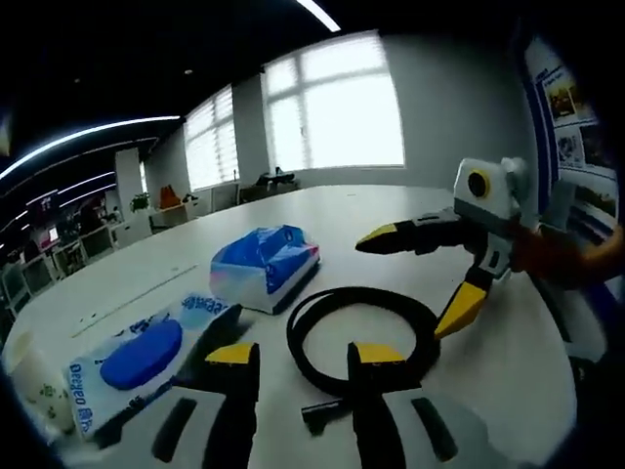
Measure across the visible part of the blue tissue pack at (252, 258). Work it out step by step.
Actual span: about 8.8 cm
Edge pixels: (233, 241), (289, 292)
Span in the image = sqrt((289 - 233)^2 + (292 - 241)^2) = 76 px
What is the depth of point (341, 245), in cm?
38.0
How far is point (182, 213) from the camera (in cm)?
276.4
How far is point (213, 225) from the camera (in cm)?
70.2
